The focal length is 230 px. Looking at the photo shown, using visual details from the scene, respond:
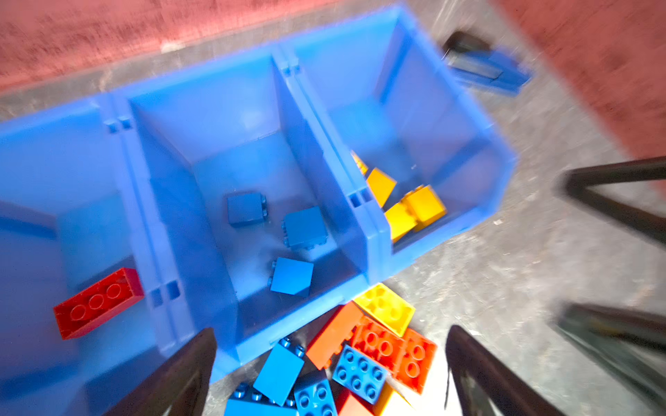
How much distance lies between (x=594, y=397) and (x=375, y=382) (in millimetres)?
261

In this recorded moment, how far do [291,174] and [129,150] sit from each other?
6.46 inches

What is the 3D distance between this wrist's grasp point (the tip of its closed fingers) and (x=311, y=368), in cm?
18.0

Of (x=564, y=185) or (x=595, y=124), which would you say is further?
(x=595, y=124)

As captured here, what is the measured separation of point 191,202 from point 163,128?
0.243 ft

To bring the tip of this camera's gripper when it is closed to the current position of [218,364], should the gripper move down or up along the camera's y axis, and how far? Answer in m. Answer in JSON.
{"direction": "down", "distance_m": 0.062}

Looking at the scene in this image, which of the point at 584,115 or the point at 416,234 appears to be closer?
the point at 416,234

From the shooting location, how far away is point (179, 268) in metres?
0.163

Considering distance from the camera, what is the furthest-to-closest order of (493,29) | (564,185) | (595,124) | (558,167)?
1. (493,29)
2. (595,124)
3. (558,167)
4. (564,185)

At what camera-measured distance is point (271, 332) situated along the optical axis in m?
0.203

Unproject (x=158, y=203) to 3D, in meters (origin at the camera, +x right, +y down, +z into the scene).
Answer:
(-0.129, -0.001, 0.175)

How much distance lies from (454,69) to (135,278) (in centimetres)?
51.7

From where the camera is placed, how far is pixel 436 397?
0.819 ft

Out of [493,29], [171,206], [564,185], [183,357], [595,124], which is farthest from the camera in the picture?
[493,29]

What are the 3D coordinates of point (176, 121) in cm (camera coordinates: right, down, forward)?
(-15.8, -8.1, 23.9)

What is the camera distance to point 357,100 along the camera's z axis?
354 mm

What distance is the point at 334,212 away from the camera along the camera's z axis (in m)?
0.239

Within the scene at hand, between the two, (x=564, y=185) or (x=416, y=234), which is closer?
(x=564, y=185)

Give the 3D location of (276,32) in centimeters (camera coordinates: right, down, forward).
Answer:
(-9.0, -27.3, 39.1)

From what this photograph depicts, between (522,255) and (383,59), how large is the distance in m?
0.306

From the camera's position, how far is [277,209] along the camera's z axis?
29.2 cm

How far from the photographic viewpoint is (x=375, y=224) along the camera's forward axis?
184mm

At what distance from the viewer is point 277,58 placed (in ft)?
0.742

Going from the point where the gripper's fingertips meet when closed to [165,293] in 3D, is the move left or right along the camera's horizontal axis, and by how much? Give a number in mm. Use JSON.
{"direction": "left", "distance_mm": 110}

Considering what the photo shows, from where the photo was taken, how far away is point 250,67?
0.230 m

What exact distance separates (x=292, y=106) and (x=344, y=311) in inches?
7.88

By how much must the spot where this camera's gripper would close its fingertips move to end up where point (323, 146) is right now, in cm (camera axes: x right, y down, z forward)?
(-0.6, -9.8, 10.6)
